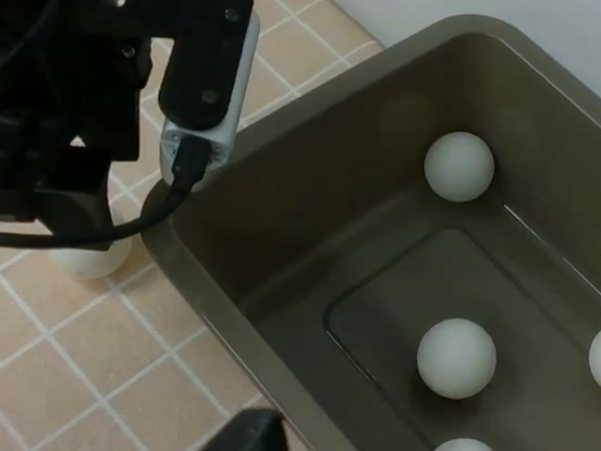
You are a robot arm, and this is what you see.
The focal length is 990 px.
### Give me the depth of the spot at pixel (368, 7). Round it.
About 63 centimeters

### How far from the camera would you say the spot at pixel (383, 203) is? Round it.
About 57 centimeters

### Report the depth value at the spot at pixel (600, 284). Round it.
About 54 centimeters

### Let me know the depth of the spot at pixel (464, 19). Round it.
About 53 centimeters

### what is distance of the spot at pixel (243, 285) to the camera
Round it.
About 53 centimeters

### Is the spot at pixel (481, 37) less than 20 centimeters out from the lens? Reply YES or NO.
NO

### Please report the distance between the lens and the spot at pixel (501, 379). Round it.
About 51 centimeters

